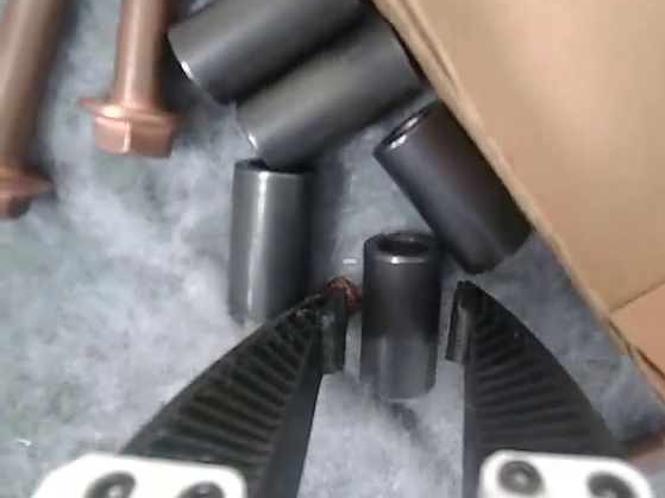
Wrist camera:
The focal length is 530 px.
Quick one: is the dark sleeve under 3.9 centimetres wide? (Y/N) Y
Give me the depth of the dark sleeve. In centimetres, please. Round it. 11 centimetres
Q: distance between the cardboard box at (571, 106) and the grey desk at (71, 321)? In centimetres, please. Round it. 13 centimetres
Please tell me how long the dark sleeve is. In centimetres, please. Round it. 4 centimetres
